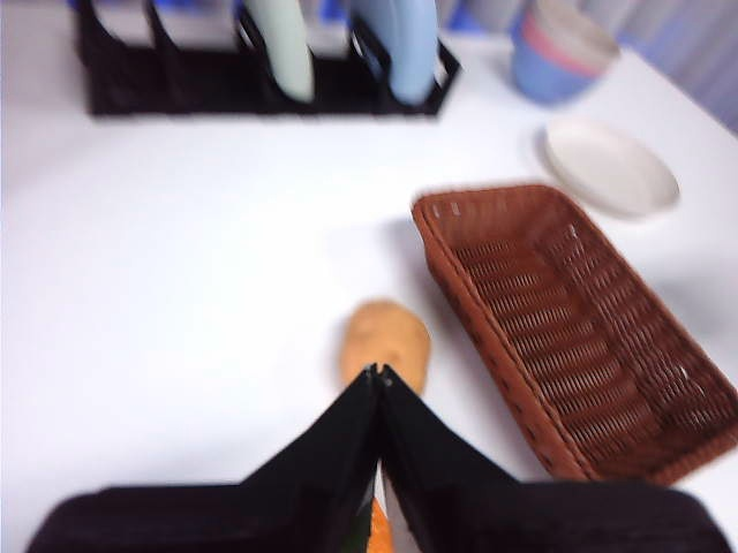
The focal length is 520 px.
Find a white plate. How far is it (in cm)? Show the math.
Pixel: (609, 167)
Edges: (543, 135), (674, 204)
Size in the image = √((674 - 543)² + (204 - 135)²) = 148 px
Physical size ≈ 18.7 cm
Distance = focal length · physical size / size in the image = 520 · 18.7 / 148 = 65.7 cm
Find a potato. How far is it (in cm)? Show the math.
Pixel: (386, 339)
Edges: (340, 341), (432, 349)
Size in the image = √((432 - 340)² + (349 - 341)²) = 92 px
Physical size ≈ 6.6 cm
Distance = focal length · physical size / size in the image = 520 · 6.6 / 92 = 37.3 cm
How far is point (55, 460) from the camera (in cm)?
31.1
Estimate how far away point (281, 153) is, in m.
0.545
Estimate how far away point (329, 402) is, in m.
0.387
